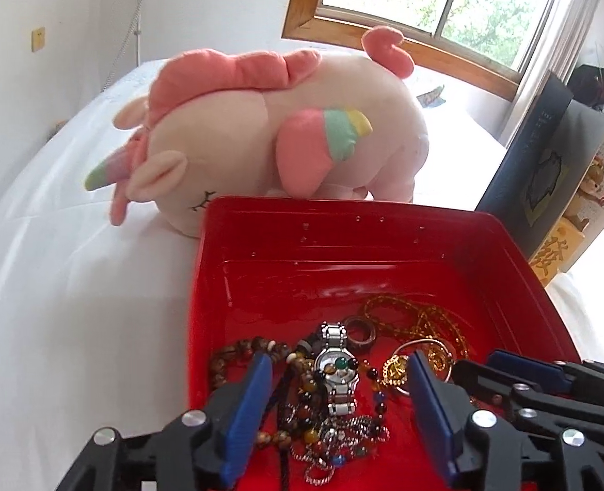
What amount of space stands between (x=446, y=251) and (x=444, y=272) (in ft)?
0.072

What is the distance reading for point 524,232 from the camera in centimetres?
25.7

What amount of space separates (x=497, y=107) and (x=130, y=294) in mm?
2216

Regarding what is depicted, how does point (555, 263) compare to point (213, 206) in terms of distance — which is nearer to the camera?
point (213, 206)

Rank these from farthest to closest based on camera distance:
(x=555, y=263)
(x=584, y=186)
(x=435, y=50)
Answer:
(x=435, y=50) → (x=555, y=263) → (x=584, y=186)

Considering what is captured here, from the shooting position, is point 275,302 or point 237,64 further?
point 275,302

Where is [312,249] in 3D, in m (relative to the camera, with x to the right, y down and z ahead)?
(0.008, 0.003, 0.265)

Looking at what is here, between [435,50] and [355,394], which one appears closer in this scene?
[355,394]

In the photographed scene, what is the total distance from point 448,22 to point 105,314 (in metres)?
2.043

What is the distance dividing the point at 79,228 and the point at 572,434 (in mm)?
384

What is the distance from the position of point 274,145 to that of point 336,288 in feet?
0.406

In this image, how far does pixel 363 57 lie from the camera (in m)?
0.262

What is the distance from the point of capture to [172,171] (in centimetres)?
19.3

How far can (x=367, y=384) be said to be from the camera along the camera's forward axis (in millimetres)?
201

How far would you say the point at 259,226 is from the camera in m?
0.241

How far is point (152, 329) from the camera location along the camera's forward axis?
21.1cm

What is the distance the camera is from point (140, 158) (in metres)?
0.202

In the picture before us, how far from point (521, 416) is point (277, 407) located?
0.145m

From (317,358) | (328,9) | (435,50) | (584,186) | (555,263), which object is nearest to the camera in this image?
(317,358)

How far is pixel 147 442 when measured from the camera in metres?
0.071

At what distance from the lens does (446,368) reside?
0.206m

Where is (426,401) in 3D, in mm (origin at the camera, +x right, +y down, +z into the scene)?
(37, 47, 82)

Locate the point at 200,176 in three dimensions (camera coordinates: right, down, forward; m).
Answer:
(-0.070, -0.049, 0.209)
